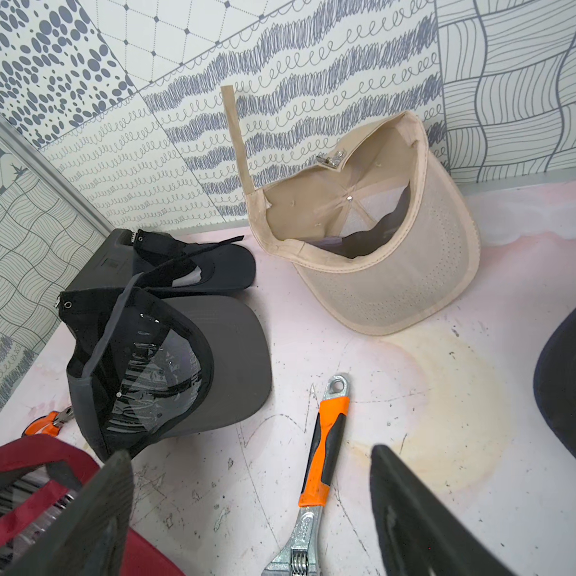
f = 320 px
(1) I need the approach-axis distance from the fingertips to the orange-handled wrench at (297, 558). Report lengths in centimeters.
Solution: Roughly 8.4 centimeters
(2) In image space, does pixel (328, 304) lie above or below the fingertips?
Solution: Above
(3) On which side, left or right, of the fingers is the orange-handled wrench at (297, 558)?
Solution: Right
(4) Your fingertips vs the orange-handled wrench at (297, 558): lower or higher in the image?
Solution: Higher
